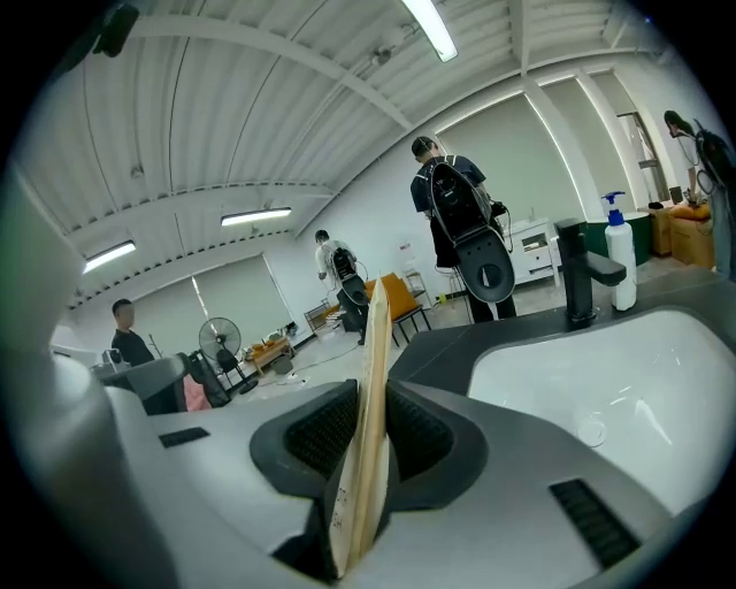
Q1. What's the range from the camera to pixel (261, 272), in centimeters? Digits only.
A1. 382.9

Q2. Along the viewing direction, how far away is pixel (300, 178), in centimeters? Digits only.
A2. 254.1

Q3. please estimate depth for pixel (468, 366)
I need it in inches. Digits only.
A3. 12.0

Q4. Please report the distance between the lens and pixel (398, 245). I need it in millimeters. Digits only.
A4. 3031

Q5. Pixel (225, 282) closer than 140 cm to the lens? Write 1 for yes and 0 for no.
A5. 0

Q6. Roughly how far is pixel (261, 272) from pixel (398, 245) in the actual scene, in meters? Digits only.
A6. 3.300

